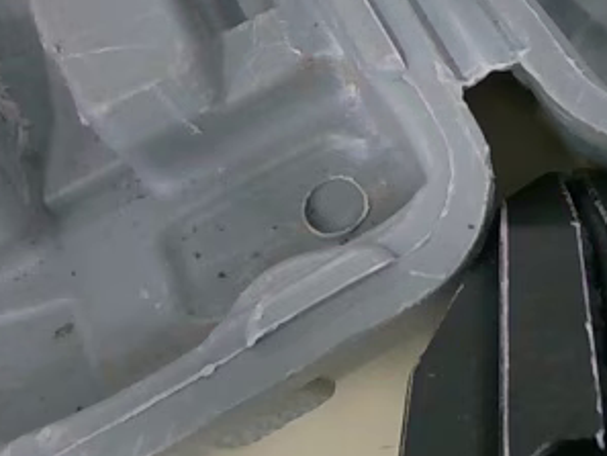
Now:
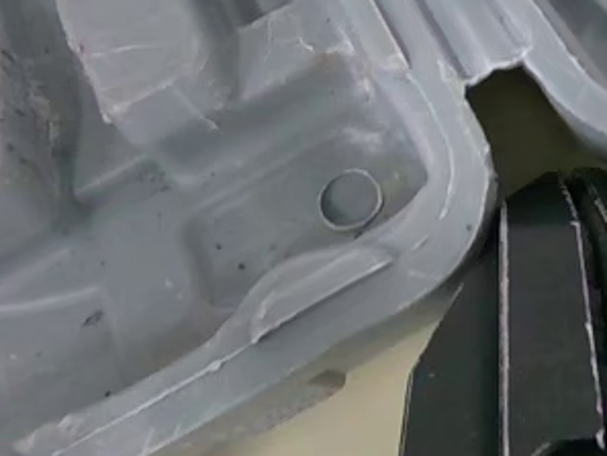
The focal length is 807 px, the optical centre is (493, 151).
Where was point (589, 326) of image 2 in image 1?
on the gripper
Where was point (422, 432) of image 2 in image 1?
on the gripper
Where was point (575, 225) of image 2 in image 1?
on the gripper
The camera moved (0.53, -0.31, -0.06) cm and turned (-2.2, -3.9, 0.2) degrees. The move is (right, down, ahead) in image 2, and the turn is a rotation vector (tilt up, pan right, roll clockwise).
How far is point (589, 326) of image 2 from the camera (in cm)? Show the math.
In image 1: it moves with the camera, so can't triangulate
Depth by eye ≈ 6.6 cm
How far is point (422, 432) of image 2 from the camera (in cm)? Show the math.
In image 1: it moves with the camera, so can't triangulate
Depth by eye ≈ 5.9 cm
